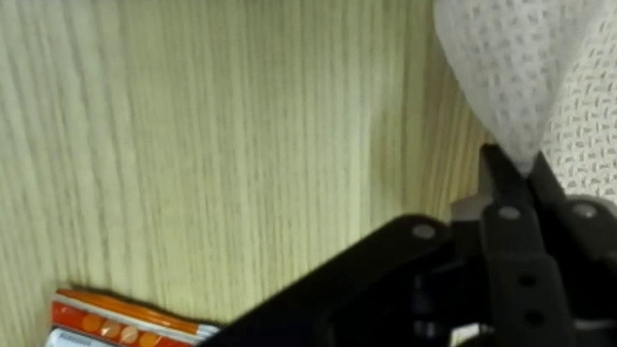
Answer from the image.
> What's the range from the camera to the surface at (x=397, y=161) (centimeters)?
20.4
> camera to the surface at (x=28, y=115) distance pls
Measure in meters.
0.190
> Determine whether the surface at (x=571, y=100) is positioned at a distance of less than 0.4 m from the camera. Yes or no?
Yes.
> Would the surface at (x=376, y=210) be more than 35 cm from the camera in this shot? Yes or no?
No.
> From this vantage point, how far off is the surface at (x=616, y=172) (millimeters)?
197
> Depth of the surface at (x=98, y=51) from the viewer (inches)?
7.1
